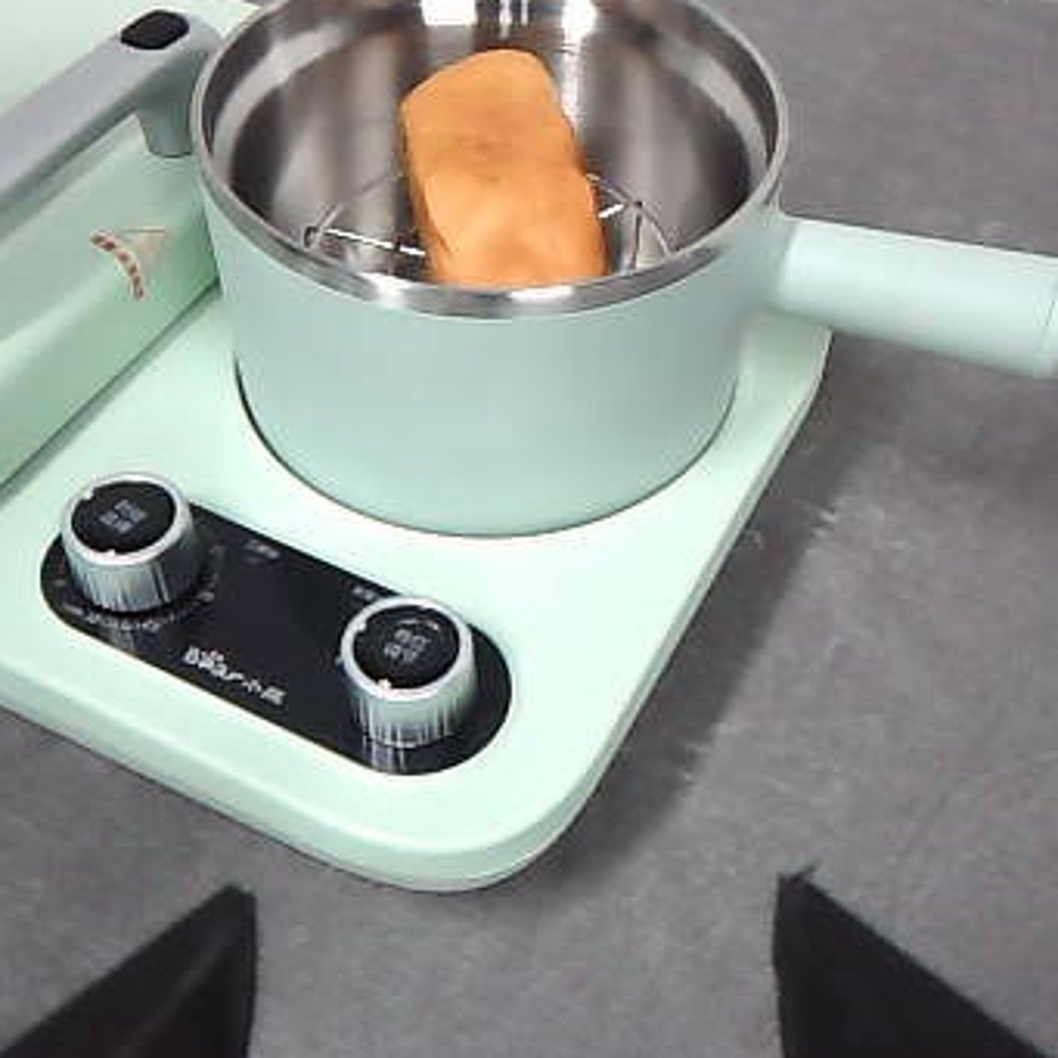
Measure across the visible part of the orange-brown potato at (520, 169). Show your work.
Real size ≈ 4.7 cm
Edge pixels: (409, 197), (584, 154)
Size in the image = √((584 − 409)² + (197 − 154)²) = 180 px
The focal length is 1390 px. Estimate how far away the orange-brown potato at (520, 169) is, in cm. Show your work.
Distance from the camera = focal length × real size ÷ size in the image = 1390 × 4.7 ÷ 180 = 36.3 cm
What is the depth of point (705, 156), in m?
0.394
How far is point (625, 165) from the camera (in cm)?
41.3
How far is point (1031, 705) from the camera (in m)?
0.426
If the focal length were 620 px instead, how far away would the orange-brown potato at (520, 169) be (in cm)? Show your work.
Distance from the camera = focal length × real size ÷ size in the image = 620 × 4.7 ÷ 180 = 16.2 cm
